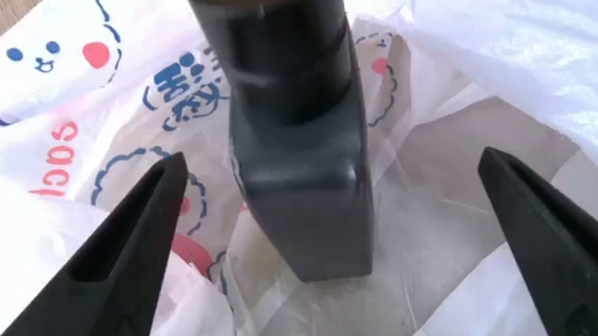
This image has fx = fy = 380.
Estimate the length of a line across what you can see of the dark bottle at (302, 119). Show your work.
Physical size ≈ 3.4 cm
Opposite edges: (229, 133), (363, 108)
Apparent size = sqrt((363 - 229)^2 + (133 - 108)^2) = 136 px
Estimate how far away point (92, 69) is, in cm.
16.0
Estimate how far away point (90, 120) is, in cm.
17.2
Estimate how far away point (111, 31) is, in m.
0.163
